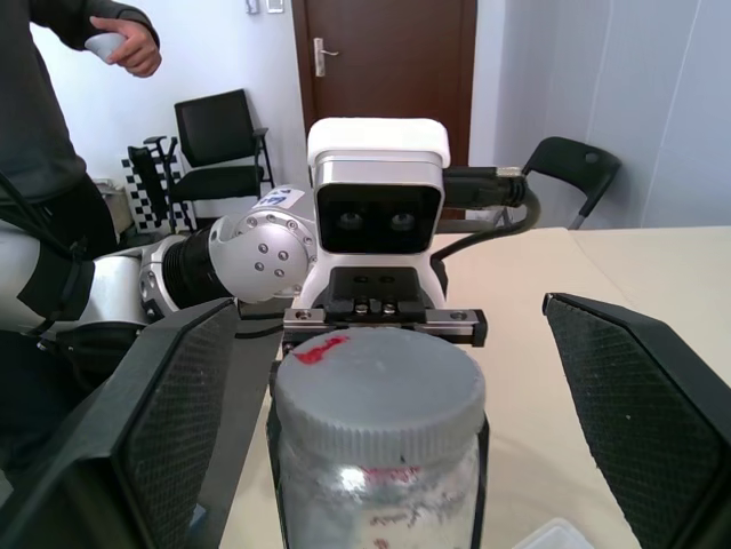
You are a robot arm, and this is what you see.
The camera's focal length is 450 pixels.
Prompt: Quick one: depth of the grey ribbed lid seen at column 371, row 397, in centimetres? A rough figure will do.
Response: I'd say 8 cm.

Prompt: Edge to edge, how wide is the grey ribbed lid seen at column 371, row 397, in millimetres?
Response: 39 mm wide.

